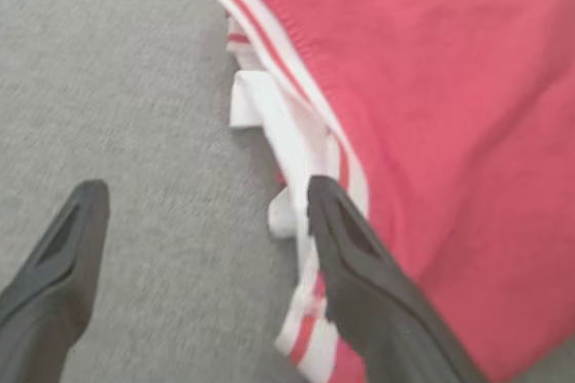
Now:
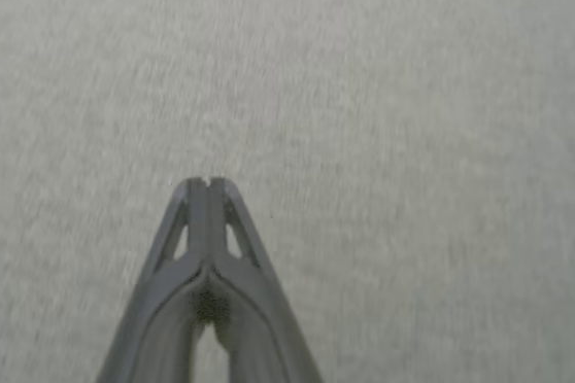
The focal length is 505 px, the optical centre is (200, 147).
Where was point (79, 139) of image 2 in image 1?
[102, 163]
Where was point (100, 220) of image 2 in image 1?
[119, 235]
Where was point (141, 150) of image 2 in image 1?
[156, 175]
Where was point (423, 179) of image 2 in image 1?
hidden
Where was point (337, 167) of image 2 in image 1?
hidden
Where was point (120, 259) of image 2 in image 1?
[135, 269]
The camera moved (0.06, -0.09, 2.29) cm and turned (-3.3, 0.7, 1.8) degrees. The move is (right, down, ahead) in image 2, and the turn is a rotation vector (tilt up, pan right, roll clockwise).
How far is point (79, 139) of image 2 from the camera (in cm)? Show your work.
Match in image 1: (102, 163)
Lens distortion: small
With the camera's turn undone = (102, 163) rotated by (3.3, -0.7, -1.8) degrees = (96, 137)
Parallax in x = 96 - 79 = 17 px
Pixels from centre = 96 - 200 = -104 px
Depth = (focal length · move right - pixels from centre · move ahead) / parallax = (505 · 0.06 - (-104) · 2.29) / 17 = (30.3 - (-238.16)) / 17 = 268.46 / 17 = 15.8 cm
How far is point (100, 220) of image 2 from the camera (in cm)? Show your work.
Match in image 1: (119, 235)
Lens distortion: small
With the camera's turn undone = (119, 235) rotated by (3.3, -0.7, -1.8) degrees = (116, 208)
Parallax in x = 116 - 100 = 16 px
Pixels from centre = 116 - 200 = -84 px
Depth = (focal length · move right - pixels from centre · move ahead) / parallax = (505 · 0.06 - (-84) · 2.29) / 16 = (30.3 - (-192.36)) / 16 = 222.66 / 16 = 13.9 cm
